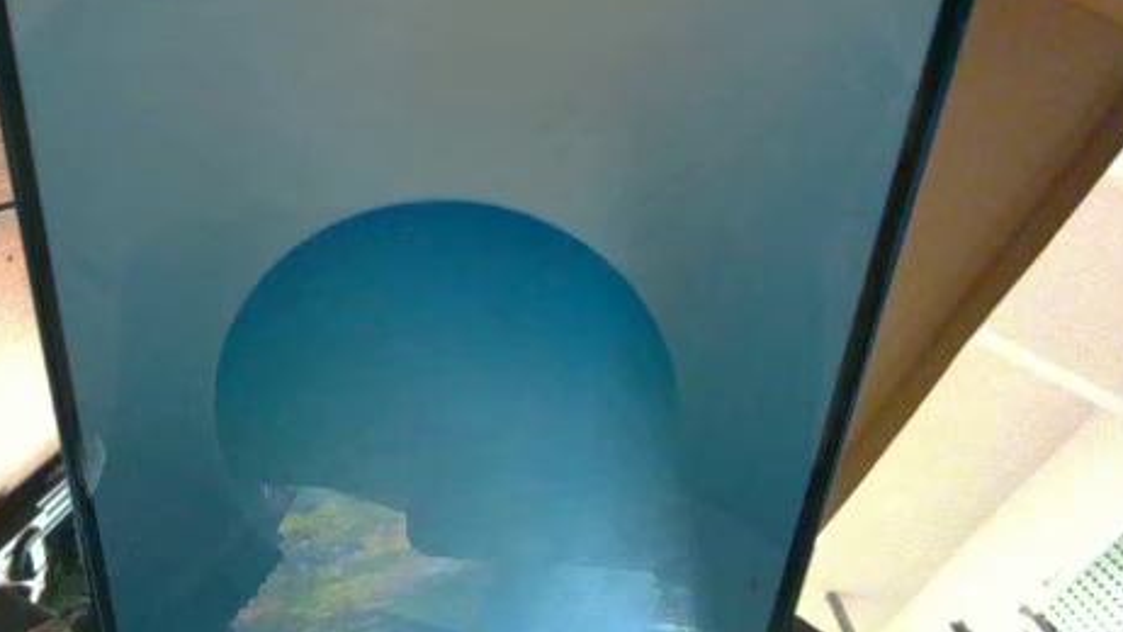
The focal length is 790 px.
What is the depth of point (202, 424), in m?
0.079
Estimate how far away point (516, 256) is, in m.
0.073
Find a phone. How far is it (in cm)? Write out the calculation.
Location: (465, 188)
Endpoints: (49, 371), (861, 371)
Apparent span = 861 - 49 = 812 px
True span ≈ 7.9 cm
Depth = focal length * true span / apparent span = 790 * 7.9 / 812 = 7.7 cm
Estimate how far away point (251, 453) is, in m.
0.080
